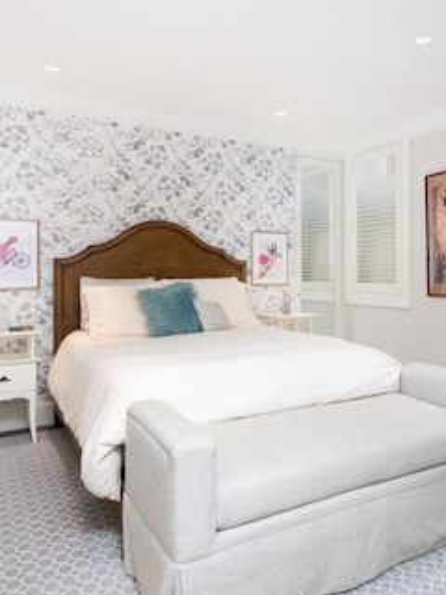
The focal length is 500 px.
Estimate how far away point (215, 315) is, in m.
3.782
